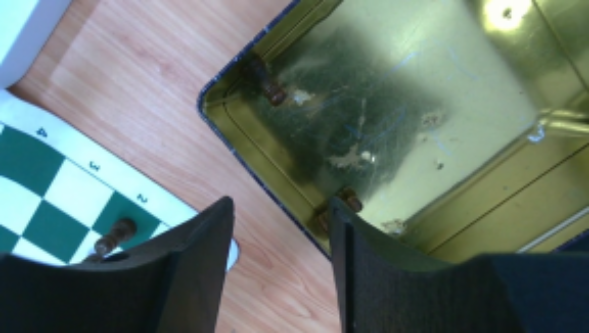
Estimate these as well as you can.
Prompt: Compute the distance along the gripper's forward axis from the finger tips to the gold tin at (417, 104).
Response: 64 millimeters

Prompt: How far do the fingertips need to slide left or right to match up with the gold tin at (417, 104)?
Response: Right 82 millimeters

